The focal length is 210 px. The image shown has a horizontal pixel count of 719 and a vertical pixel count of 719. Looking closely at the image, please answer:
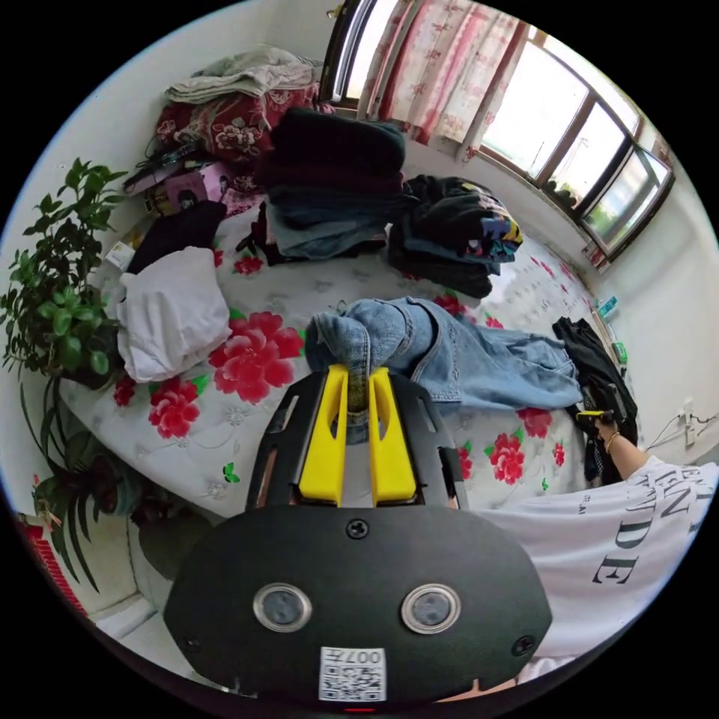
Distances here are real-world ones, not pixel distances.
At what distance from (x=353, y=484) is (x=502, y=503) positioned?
39.5 cm

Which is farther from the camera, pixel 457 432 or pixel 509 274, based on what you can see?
pixel 509 274

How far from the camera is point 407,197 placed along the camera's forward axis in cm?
47.4

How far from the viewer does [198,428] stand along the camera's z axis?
33.4 cm

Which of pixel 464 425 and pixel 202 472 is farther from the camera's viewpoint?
pixel 464 425

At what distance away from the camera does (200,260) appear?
39.8cm

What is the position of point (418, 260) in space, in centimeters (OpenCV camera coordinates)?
(17.2, -32.7, 60.5)

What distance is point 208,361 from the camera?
395 millimetres

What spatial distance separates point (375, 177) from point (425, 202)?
190 mm

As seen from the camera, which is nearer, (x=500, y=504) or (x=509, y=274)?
(x=500, y=504)

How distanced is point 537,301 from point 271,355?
3.938 ft

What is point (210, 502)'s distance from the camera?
0.29 meters

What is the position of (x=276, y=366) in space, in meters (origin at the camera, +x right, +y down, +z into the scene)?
(-0.184, 0.004, 0.426)

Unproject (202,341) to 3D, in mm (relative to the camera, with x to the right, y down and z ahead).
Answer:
(-310, -45, 336)

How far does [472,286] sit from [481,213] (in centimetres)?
27.8

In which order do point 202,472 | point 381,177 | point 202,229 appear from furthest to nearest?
point 202,229 > point 381,177 > point 202,472

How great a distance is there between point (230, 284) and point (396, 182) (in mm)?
504

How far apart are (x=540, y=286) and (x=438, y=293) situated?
88.0 cm

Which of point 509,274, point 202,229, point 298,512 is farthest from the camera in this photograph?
point 509,274

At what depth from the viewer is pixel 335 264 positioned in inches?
23.13

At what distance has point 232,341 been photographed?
1.389 feet

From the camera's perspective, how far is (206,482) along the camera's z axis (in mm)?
296

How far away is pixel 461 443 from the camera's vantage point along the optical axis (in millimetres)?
446
